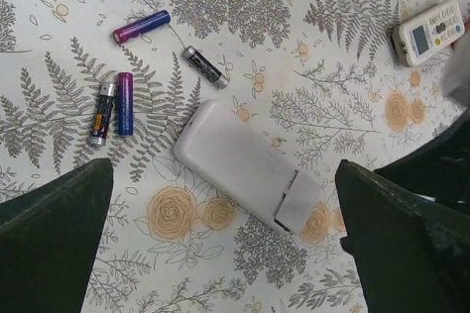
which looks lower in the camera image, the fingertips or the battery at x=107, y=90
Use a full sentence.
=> In the camera image, the fingertips appear lower than the battery at x=107, y=90.
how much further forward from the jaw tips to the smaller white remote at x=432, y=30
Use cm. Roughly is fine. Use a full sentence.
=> Measured along the approach axis, the fingertips are short of the smaller white remote at x=432, y=30 by 29 centimetres.
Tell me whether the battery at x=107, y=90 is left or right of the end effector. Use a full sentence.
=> Relative to the end effector, the battery at x=107, y=90 falls on the left.
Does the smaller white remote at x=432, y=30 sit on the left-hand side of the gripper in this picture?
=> No
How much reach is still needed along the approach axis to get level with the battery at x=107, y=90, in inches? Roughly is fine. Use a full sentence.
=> Along the gripper's pointing direction, the battery at x=107, y=90 lies ahead of the fingertips by 4 inches.
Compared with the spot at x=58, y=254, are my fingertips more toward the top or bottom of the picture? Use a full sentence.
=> The fingertips are closer to the top edge than the spot at x=58, y=254.
